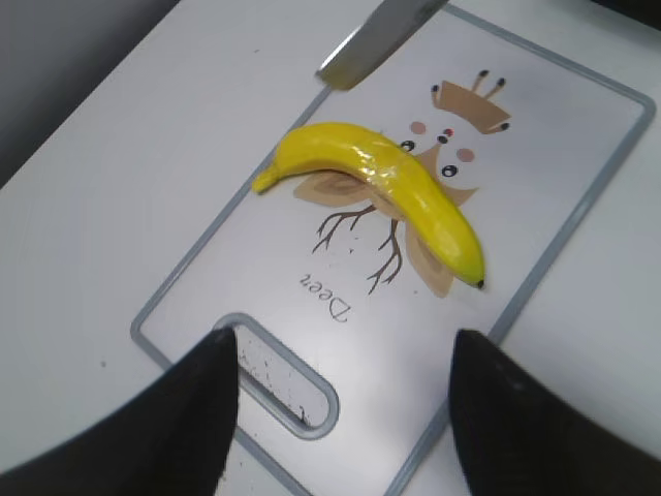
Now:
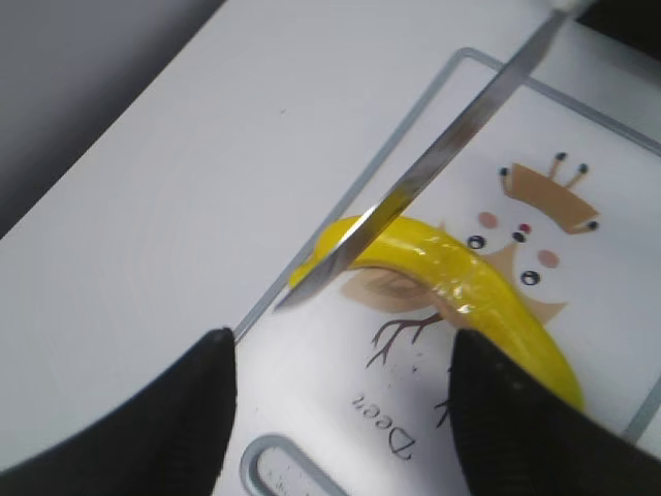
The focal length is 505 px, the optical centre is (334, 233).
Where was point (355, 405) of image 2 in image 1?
[302, 283]
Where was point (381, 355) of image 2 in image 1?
[324, 242]
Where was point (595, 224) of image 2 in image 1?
[507, 125]
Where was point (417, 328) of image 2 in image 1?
[355, 217]
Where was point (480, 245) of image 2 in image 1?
[411, 148]
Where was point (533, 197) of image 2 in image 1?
[457, 107]
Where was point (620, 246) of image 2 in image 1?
[529, 143]
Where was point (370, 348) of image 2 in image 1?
[315, 237]
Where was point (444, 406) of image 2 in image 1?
[375, 279]
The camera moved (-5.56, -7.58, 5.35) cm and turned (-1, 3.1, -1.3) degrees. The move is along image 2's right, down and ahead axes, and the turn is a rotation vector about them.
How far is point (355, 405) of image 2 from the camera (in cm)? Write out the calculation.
In image 1: (302, 283)
Lens distortion: small
With the camera's turn undone = (302, 283) rotated by (1, -3.1, 1.3) degrees = (273, 273)
Shift in y = 273 - 405 = -132 px
Pixels from centre = 273 - 233 = 40 px
Depth = (focal length × move down - pixels from centre × move ahead) / shift = (505 × (-7.58) - 40 × 5.35) / (-132) = (-3827.9 - 214) / (-132) = -4041.9 / (-132) = 30.6 cm
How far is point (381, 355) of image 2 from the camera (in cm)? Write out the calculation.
In image 1: (324, 242)
Lens distortion: small
With the camera's turn undone = (324, 242) rotated by (1, -3.1, 1.3) degrees = (297, 233)
Shift in y = 233 - 355 = -122 px
Pixels from centre = 233 - 233 = 0 px
Depth = (focal length × move down - pixels from centre × move ahead) / shift = (505 × (-7.58) - 0 × 5.35) / (-122) = (-3827.9 - 0) / (-122) = -3827.9 / (-122) = 31.4 cm
